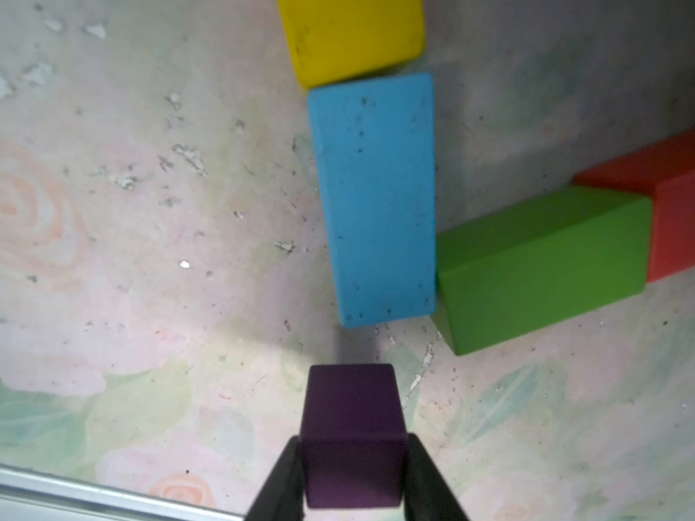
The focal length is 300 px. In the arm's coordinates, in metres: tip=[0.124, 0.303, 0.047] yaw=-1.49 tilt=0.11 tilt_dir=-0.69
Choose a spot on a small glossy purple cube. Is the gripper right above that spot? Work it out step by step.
Small glossy purple cube: at (349, 411)
Where the gripper would land: (345, 443)
Gap right in the picture: about 0.001 m
Gap up in the picture: about 0.014 m
Picture right, in the arm's axes = (cos(yaw), sin(yaw)) = (cos(-1.49), sin(-1.49)) = (0.081, -0.997)
Picture up, in the arm's axes = (-sin(yaw), cos(yaw)) = (0.997, 0.081)
Move = gap right * picture right + gap up * picture up = 0.001 * (0.081, -0.997) + 0.014 * (0.997, 0.081) = (0.014, 0.000) m
Target = tip + move = (0.124, 0.303) + (0.014, 0.000) = (0.138, 0.303) m
Distance to move = sqrt(0.014^2 + 0.000^2) = 0.014 m
Lined up (within 0.02 m)? 0.014 < 0.02, so yes
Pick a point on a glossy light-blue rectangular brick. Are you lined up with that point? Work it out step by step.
Glossy light-blue rectangular brick: at (377, 198)
Where the gripper would land: (345, 443)
Gap right in the picture: about 0.008 m
Gap up in the picture: about 0.071 m
Picture right, in the arm's axes = (cos(yaw), sin(yaw)) = (cos(-1.49), sin(-1.49)) = (0.081, -0.997)
Picture up, in the arm's axes = (-sin(yaw), cos(yaw)) = (0.997, 0.081)
Move = gap right * picture right + gap up * picture up = 0.008 * (0.081, -0.997) + 0.071 * (0.997, 0.081) = (0.071, -0.002) m
Target = tip + move = (0.124, 0.303) + (0.071, -0.002) = (0.195, 0.301) m
Distance to move = sqrt(0.071^2 + (-0.002)^2) = 0.071 m
Lined up (within 0.02 m)? 0.071 >= 0.02, so no
